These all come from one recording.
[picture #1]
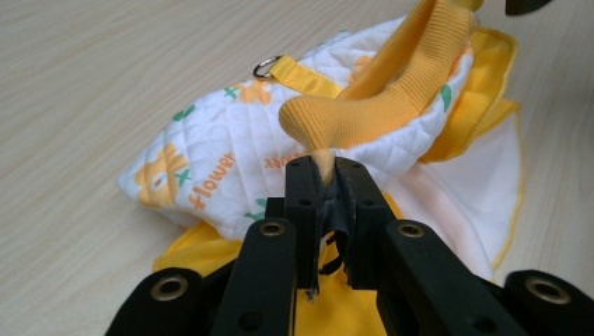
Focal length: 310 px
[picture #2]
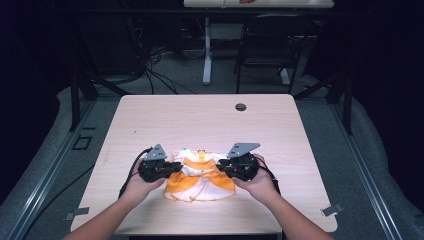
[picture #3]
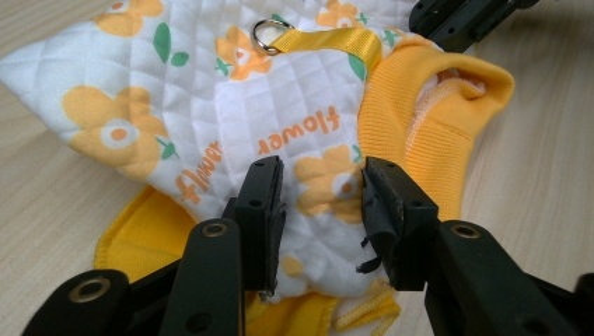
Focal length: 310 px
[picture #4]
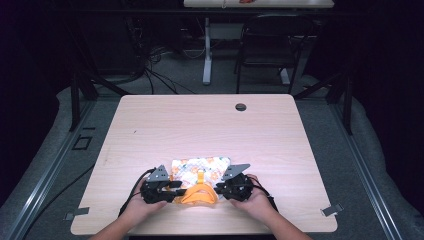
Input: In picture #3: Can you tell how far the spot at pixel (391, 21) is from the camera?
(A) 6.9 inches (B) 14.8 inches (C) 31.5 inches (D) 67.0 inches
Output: A
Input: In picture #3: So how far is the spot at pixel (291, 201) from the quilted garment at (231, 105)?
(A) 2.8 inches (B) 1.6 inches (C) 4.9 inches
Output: B
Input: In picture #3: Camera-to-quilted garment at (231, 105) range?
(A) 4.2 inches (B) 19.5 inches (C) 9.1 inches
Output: A
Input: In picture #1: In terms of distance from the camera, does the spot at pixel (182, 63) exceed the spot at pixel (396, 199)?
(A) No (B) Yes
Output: B
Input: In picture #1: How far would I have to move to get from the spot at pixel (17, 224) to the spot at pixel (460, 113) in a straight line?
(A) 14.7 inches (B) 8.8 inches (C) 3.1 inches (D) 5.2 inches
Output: B
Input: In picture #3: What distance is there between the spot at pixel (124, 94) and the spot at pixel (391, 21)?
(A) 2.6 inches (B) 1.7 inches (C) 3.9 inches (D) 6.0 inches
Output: D
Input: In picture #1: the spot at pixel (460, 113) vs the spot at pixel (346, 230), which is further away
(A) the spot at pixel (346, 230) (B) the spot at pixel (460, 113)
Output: B
